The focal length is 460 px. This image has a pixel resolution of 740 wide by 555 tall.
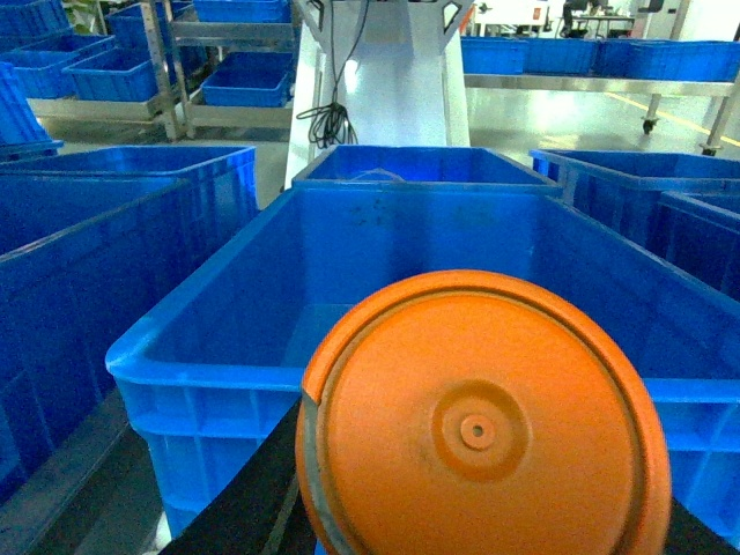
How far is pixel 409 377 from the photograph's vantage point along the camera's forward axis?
0.207ft

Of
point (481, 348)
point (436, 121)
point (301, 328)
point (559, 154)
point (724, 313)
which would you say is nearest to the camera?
point (481, 348)

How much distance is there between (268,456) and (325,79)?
124.7 centimetres

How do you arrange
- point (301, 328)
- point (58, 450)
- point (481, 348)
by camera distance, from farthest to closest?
point (301, 328) → point (58, 450) → point (481, 348)

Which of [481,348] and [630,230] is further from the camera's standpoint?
[630,230]

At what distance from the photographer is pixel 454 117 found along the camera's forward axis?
129.8cm

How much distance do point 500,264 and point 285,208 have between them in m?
0.287

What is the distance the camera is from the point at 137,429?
199 mm

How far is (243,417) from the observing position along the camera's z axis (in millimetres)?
192

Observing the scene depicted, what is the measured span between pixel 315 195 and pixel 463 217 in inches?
7.34

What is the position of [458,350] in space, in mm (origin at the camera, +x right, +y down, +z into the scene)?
(11, 9, 63)

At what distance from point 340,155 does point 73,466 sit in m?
0.796

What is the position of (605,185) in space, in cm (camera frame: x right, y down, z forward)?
(34.4, -15.3, 69.8)

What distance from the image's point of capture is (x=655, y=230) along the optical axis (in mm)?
618

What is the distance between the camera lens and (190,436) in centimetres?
19.2

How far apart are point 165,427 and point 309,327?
366mm

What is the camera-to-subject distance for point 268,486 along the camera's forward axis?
6.4cm

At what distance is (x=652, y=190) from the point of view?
1.976 ft

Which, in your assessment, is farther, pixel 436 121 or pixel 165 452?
pixel 436 121

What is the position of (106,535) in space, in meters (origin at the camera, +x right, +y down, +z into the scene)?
(-0.186, 0.172, 0.318)

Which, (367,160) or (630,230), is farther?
(367,160)

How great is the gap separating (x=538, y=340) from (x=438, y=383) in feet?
0.049

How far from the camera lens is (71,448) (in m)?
0.341
